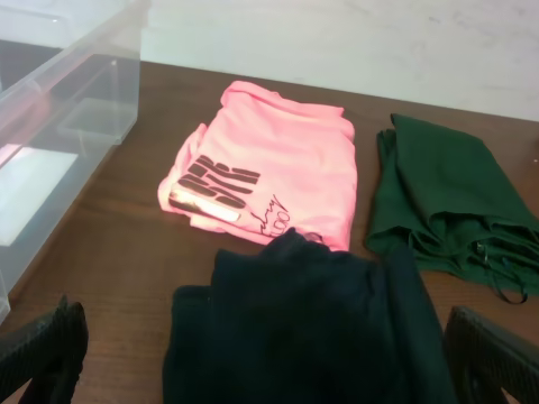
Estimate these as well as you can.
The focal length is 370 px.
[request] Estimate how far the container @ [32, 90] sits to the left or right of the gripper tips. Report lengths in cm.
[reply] From here, 13.2 centimetres to the left.
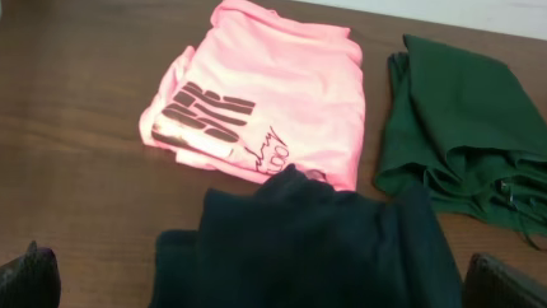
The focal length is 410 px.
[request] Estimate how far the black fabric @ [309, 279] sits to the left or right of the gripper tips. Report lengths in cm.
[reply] From here, 2.9 centimetres to the right.
